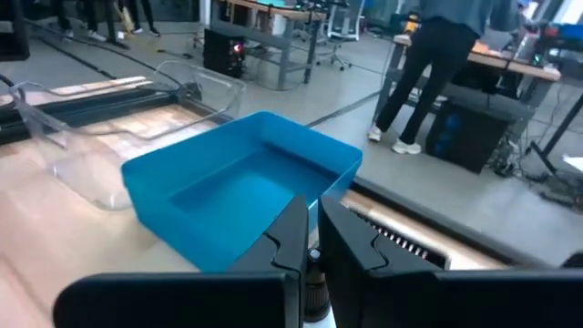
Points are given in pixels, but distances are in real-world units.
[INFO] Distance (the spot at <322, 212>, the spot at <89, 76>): 3.4 m
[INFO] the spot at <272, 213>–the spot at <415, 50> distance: 2.1 m
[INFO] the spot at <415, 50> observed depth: 2.0 m
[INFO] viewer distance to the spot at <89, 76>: 2.8 m
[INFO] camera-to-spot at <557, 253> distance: 1.7 m
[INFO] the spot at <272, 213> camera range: 0.4 m
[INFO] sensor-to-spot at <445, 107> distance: 2.4 m
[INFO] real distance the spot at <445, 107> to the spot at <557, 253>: 1.2 m
